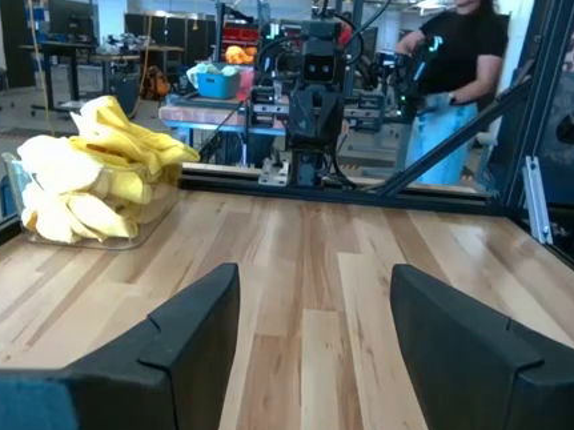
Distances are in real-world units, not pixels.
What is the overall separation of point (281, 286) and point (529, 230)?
1.560 feet

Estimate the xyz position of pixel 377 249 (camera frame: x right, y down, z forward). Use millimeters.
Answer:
(123, 47, 587)

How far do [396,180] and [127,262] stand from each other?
47.0cm

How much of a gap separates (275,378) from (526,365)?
0.302 m

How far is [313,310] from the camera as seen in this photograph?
0.434m

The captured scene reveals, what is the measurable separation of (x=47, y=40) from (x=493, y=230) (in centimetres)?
454.3

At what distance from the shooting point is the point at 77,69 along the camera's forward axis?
4.199 metres

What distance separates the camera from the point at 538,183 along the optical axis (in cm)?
71.1

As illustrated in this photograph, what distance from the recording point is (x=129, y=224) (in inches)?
20.83

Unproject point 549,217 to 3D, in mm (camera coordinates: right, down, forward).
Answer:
(460, 5, 757)

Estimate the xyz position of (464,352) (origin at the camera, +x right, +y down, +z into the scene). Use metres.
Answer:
(0.030, 0.023, 0.073)

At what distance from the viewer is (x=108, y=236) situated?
0.544m

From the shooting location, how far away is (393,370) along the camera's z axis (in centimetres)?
35.9

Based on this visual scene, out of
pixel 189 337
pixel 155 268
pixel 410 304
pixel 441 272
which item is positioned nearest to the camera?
pixel 189 337

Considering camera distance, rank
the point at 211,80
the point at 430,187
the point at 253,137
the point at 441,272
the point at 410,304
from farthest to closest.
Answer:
the point at 211,80 > the point at 253,137 > the point at 430,187 > the point at 441,272 > the point at 410,304

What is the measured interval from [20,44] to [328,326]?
4.994 meters

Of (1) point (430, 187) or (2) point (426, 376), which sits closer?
(2) point (426, 376)

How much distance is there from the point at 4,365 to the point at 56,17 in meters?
4.598

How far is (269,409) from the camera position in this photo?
0.310 meters

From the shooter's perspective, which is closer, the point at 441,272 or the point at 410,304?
the point at 410,304

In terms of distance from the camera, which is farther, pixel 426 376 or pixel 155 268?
pixel 155 268

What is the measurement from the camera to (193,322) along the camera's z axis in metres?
0.073

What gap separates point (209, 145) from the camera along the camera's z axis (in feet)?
6.349
